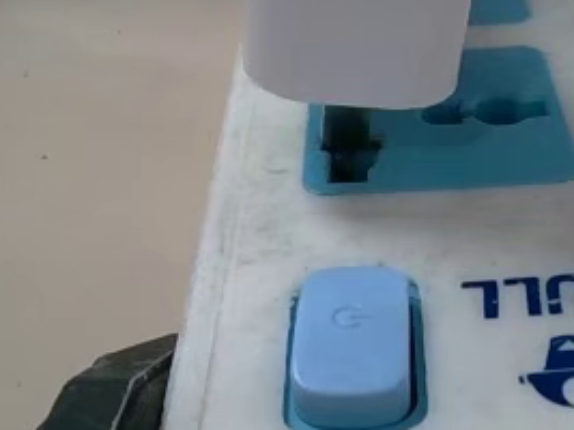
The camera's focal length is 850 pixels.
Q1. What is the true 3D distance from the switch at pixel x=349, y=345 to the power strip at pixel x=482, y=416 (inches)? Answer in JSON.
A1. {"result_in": 0.5}

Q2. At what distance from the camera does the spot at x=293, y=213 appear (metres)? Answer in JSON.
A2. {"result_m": 0.091}

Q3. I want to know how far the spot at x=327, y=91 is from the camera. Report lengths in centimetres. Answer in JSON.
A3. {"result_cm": 8.8}

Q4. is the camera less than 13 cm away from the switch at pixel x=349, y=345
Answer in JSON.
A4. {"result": true}

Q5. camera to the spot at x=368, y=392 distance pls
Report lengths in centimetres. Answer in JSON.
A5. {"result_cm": 6.8}

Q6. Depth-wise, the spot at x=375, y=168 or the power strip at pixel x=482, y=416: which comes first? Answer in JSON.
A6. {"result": "power strip at pixel x=482, y=416"}

